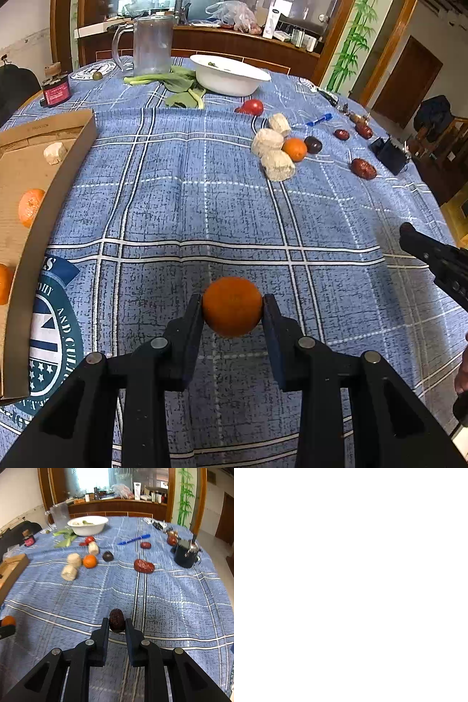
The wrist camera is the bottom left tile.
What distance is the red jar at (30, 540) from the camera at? 39.8 cm
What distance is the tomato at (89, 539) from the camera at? 31.0 cm
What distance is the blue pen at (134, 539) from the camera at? 32.7 cm
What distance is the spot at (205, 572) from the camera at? 20.8 cm
